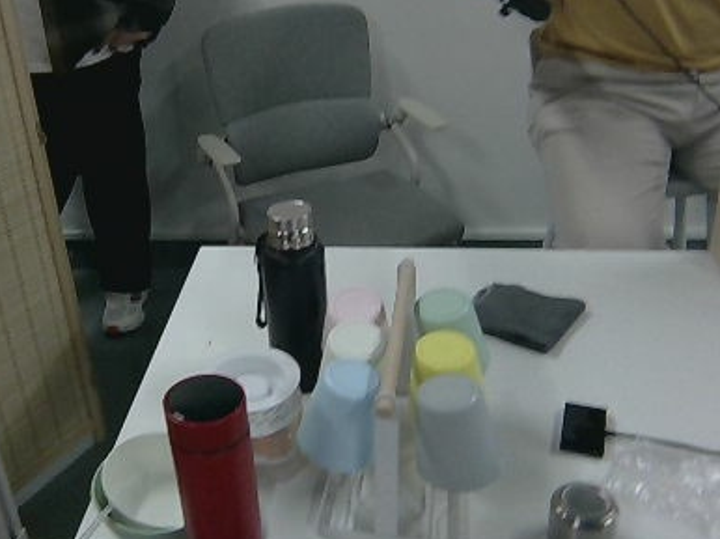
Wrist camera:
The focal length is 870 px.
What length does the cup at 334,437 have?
10.1 cm.
